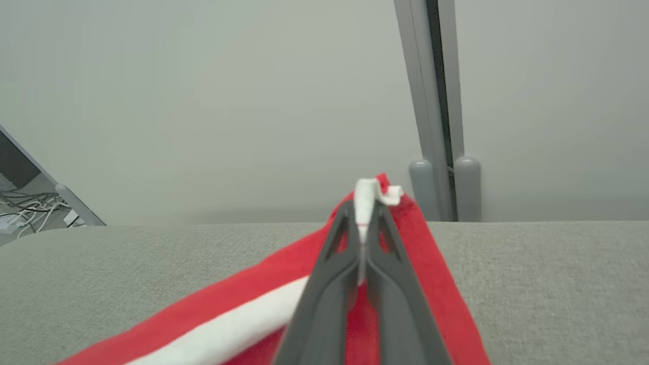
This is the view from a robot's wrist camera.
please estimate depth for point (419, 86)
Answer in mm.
Around 451 millimeters.

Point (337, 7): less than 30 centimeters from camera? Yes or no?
No.

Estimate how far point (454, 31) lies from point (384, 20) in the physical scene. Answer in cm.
Around 8.8 centimeters.

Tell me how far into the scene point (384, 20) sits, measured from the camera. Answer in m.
Around 0.411 meters.

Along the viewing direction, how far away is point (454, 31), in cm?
Around 39.1 centimeters.

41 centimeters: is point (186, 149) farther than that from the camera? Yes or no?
Yes.

